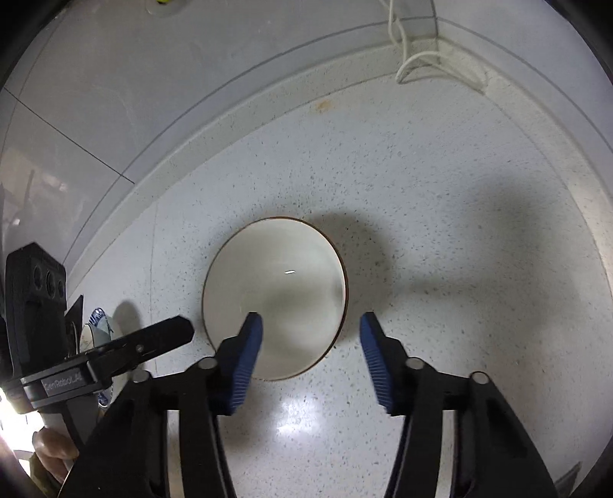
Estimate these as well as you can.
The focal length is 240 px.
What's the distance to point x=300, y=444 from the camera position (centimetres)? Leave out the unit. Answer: 17.5
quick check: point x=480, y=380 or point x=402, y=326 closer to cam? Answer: point x=480, y=380
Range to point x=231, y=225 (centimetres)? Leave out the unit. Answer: 29.1
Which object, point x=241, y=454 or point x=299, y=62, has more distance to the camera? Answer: point x=299, y=62
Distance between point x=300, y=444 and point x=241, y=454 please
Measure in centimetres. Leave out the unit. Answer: 8.0
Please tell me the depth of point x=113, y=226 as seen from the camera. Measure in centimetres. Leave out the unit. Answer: 42.0
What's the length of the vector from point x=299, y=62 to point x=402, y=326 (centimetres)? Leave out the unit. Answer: 36.9
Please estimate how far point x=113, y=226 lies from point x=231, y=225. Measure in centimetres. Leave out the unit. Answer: 39.3
